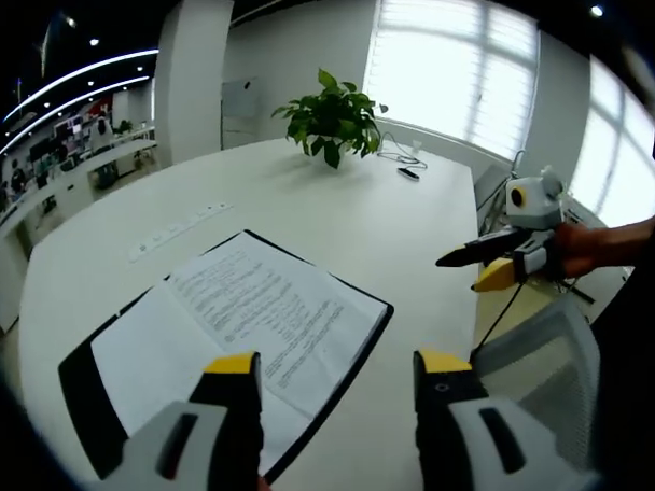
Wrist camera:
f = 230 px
[request] camera to the point at (403, 131) distance pls
Round it.
[reply] 2.03 meters.
[request] What depth does the camera see the folder located at (242, 325) at? Round it.
[reply] I'd estimate 0.26 meters.
[request] Camera-wise, the point at (349, 209) or the point at (261, 336), which is closer?
[reply] The point at (261, 336) sits closer.
[request] How far away does the point at (330, 192) sit from the point where this was shot? Round it.
[reply] I'd say 0.64 meters.
[request] How far away does the point at (458, 387) sit from the point where this was shot? Round it.
[reply] About 0.06 meters from the camera.
